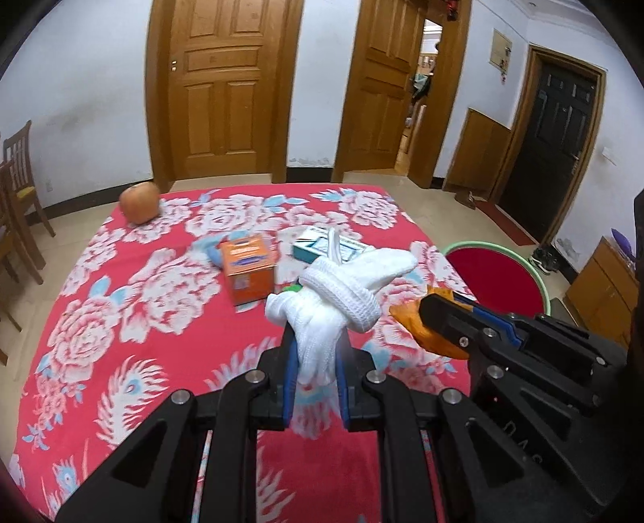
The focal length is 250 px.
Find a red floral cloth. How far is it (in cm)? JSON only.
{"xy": [121, 322], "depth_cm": 18.6}
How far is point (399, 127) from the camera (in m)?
2.024
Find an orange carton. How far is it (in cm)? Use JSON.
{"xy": [248, 268], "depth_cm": 20.7}
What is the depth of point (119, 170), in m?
1.233
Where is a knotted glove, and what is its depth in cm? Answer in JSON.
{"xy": [338, 298], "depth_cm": 10.3}
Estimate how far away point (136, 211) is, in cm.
28.7
